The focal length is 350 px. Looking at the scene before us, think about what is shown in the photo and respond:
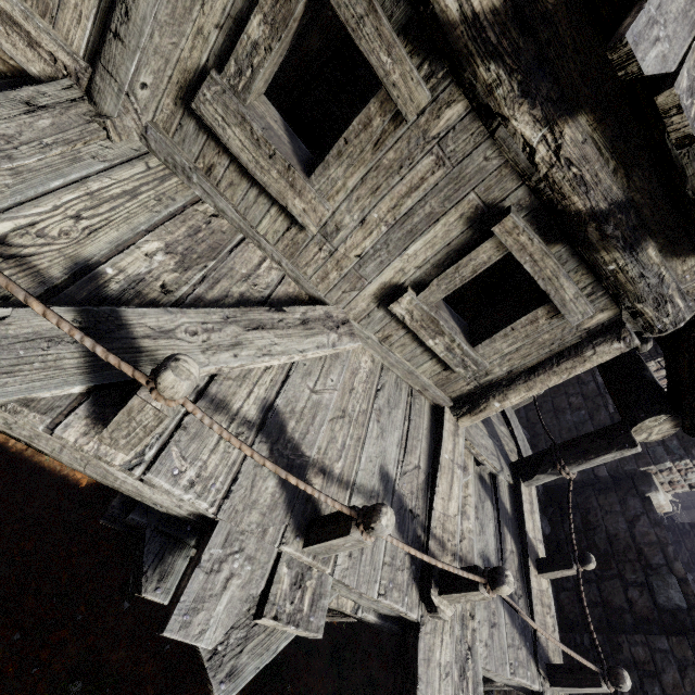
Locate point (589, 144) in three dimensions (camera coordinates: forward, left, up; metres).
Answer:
(2.51, -1.75, 1.46)

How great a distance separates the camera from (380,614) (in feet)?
10.0

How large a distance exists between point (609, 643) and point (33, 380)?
10.3m

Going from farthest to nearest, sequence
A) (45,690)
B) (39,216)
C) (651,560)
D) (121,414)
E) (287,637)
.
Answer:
(651,560) > (45,690) > (287,637) > (39,216) > (121,414)

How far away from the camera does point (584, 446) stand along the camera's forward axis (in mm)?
4887

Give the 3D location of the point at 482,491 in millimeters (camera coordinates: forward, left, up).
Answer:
(4980, -1938, -2062)

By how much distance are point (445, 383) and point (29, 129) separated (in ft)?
14.4

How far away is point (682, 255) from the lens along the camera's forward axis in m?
2.90

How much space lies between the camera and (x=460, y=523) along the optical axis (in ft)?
13.5

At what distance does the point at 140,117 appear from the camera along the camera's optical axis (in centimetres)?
285

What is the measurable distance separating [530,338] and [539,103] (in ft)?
7.03

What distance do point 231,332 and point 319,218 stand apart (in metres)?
1.33

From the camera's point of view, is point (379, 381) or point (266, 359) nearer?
point (266, 359)

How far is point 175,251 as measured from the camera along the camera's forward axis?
2.79 m

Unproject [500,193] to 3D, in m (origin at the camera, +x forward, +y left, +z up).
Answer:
(2.87, -1.26, 1.27)

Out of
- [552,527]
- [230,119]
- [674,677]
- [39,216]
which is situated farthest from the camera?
[552,527]

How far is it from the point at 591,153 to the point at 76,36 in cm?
391

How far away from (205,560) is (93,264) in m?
2.01

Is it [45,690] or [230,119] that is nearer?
[230,119]

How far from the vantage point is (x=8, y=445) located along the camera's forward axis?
11.2 feet

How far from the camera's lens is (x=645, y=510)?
8.25m

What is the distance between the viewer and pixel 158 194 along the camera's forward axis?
291 cm

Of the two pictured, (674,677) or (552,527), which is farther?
(552,527)
